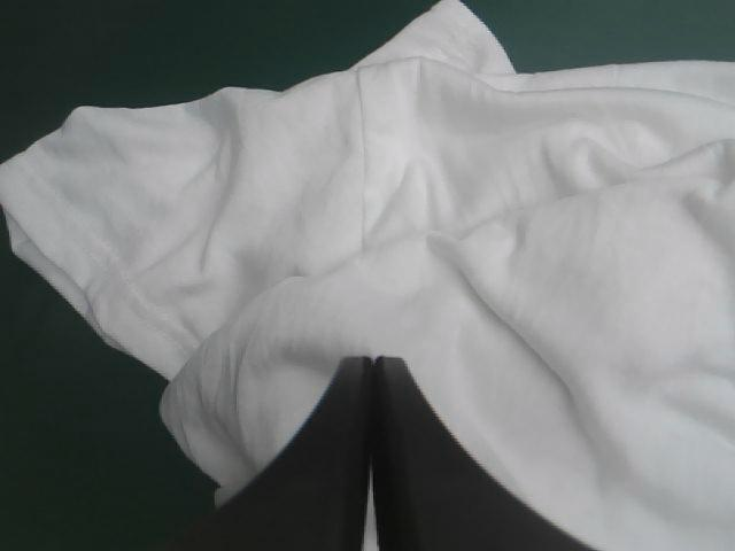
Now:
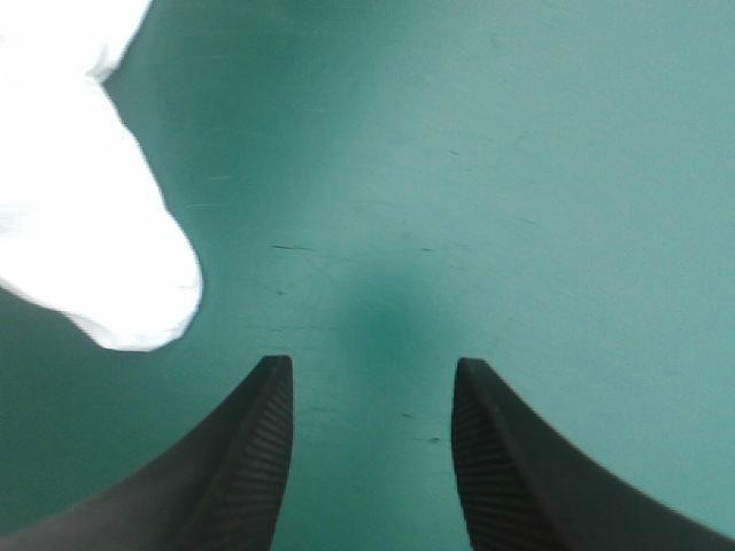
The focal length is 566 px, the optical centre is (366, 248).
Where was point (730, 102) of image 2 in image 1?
out of view
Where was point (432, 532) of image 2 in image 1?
out of view
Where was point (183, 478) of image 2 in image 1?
on the gripper
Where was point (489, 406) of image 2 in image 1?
on the gripper
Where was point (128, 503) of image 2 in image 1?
on the gripper
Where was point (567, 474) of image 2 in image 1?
on the gripper
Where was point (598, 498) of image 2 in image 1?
on the gripper
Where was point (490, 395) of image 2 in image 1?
on the gripper
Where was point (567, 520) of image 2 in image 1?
on the gripper
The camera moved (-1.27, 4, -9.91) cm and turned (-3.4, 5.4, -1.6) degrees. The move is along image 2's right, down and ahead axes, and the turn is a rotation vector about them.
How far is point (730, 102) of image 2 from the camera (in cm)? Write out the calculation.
Same point in image 1: out of view, so can't triangulate
Depth by eye ≈ 30.0 cm
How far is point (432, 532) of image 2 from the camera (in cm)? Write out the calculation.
Same point in image 1: out of view, so can't triangulate
Depth by eye ≈ 29.4 cm
